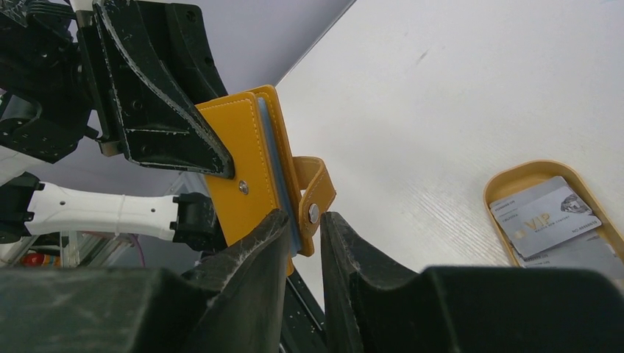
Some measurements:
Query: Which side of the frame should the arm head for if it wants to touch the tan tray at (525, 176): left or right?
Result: right
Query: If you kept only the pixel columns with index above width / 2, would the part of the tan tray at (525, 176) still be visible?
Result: yes
